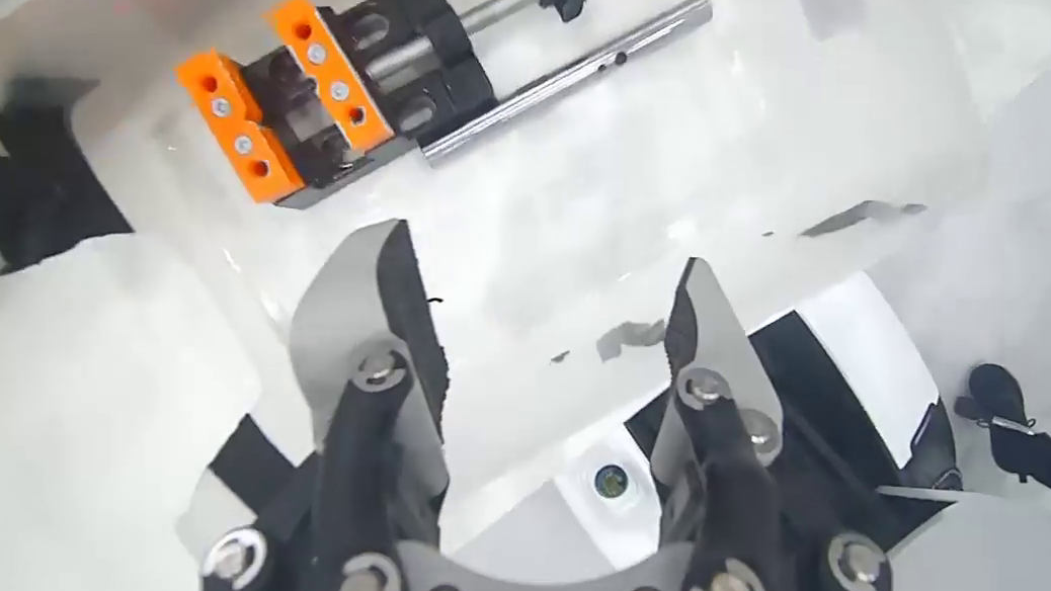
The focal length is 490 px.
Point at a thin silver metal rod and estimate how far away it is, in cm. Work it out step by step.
Location: (568, 80)
Edges: (425, 154), (711, 3)
Apparent size = sqrt((711 - 425)**2 + (154 - 3)**2) = 323 px
Actual size ~ 15.5 cm
Depth = focal length * actual size / apparent size = 490 * 15.5 / 323 = 23.5 cm
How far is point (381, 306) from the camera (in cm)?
8.6
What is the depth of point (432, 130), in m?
0.21
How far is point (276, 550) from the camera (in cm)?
6.7
